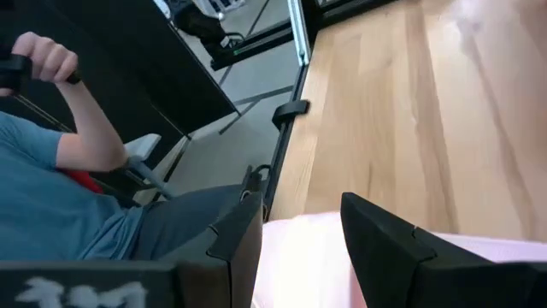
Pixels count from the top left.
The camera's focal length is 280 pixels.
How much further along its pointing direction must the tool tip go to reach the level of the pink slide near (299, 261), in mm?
Roughly 73 mm ahead of the tips.
